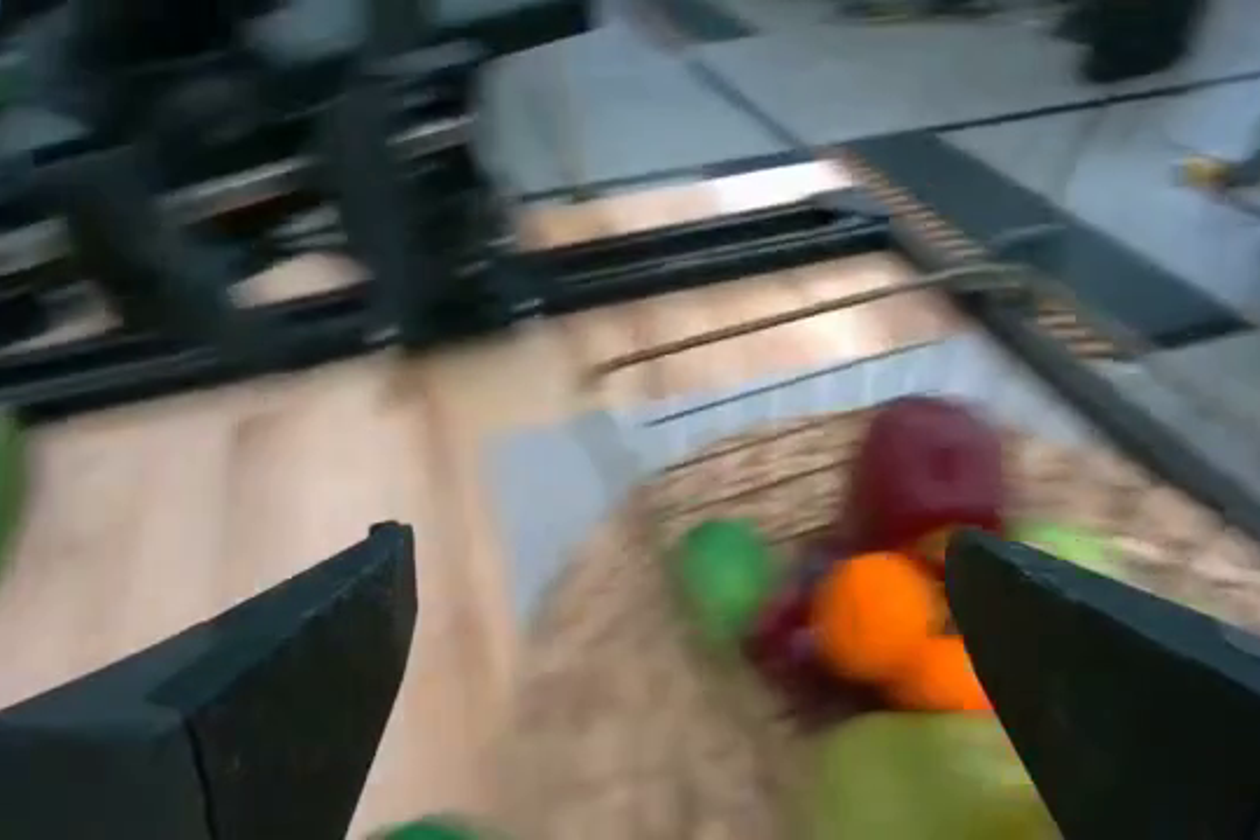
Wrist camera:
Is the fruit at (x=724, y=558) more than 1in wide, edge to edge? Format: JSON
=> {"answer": true}
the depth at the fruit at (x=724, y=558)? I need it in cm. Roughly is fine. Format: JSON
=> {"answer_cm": 33}
